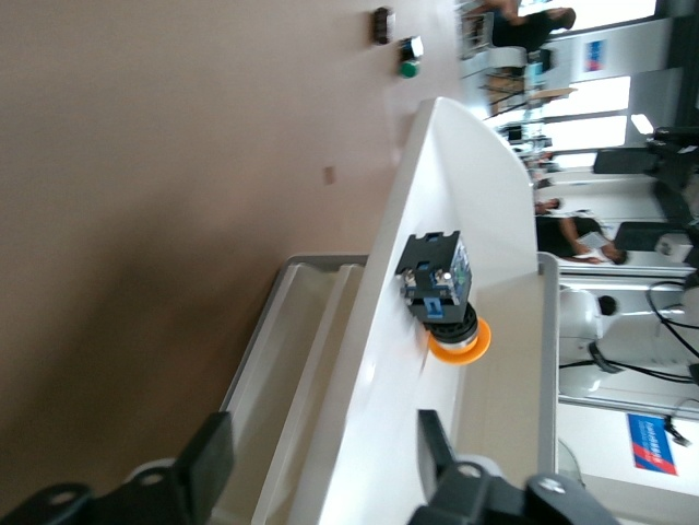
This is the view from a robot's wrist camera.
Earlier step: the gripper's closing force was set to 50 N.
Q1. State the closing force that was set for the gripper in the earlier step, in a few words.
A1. 50 N

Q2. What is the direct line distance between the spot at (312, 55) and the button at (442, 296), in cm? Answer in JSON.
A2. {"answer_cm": 44.2}

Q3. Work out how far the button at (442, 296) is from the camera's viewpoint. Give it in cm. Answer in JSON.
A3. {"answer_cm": 22.9}

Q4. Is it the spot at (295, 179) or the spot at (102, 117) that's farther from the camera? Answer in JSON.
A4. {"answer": "spot at (295, 179)"}

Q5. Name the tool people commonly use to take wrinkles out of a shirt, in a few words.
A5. A clothes iron

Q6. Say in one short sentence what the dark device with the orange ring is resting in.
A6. It is resting in a white plastic bin.

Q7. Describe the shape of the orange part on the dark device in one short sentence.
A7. The orange part is round, like a ring.

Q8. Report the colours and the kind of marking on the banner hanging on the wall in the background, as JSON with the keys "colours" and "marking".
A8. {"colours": ["blue", "red", "white"], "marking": "printed lettering"}

